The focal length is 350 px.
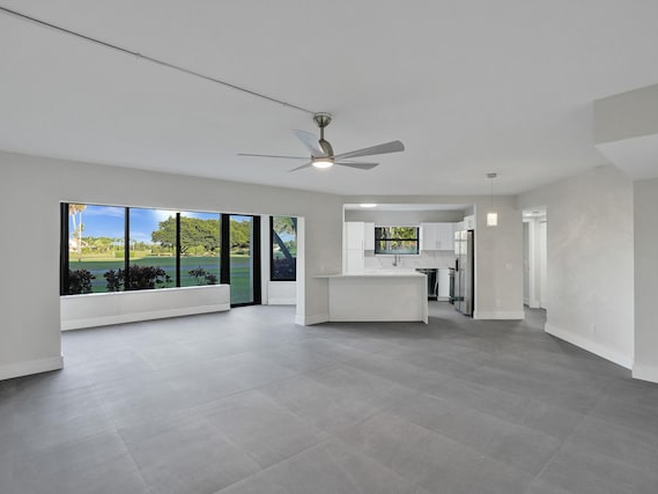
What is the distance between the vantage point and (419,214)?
9.54 meters

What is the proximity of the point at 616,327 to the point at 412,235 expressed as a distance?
5.68 m

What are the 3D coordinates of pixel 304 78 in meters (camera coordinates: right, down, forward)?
(-0.15, -1.09, 2.24)

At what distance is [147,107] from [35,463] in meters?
2.62

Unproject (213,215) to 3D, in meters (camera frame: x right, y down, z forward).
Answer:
(-2.91, -0.79, 8.83)

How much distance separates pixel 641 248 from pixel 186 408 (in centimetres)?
493

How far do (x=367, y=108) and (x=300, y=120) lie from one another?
60cm

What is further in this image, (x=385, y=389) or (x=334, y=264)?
(x=334, y=264)

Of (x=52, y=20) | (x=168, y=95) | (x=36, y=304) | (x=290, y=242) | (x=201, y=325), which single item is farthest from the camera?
(x=290, y=242)

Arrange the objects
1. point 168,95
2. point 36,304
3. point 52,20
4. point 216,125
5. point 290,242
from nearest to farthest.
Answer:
point 52,20, point 168,95, point 216,125, point 36,304, point 290,242

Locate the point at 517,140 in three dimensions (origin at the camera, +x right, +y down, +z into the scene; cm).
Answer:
(192, -108, 347)

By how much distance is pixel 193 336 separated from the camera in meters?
5.78

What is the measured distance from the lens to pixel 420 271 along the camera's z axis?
31.2ft

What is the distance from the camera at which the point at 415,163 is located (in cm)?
445

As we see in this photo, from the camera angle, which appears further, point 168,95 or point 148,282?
point 148,282

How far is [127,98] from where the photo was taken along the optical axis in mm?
2577

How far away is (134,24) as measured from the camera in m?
1.73

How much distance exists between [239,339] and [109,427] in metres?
2.72

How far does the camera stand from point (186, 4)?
1571mm

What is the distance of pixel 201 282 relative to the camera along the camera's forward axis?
878cm

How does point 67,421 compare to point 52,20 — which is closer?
point 52,20

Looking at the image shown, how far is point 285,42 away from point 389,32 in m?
0.55

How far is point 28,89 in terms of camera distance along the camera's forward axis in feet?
8.01
